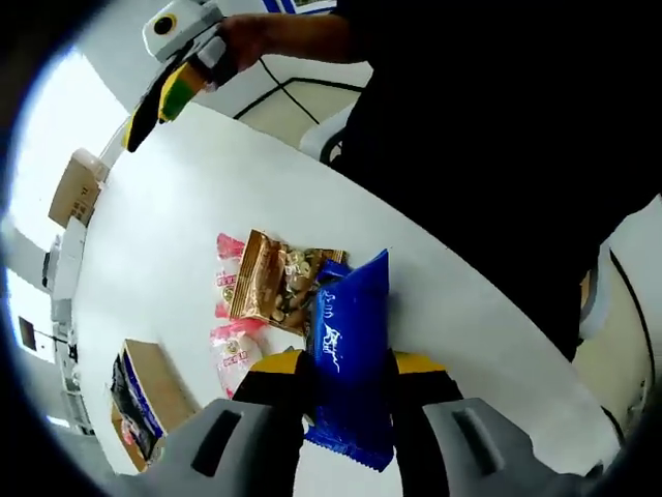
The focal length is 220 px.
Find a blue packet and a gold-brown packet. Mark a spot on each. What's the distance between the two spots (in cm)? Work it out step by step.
Blue packet: at (353, 427), depth: about 7.5 cm
Gold-brown packet: at (276, 285), depth: about 13.8 cm
Gap across the image: about 7.5 cm
Depth gap = 13.8 - 7.5 = 6.3 cm
Total distance = sqrt(gap across the image^2 + depth gap^2) = sqrt(7.5^2 + 6.3^2) = 9.8 cm
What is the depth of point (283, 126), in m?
1.445
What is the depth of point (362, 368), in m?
0.087
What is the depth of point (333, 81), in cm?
152.6
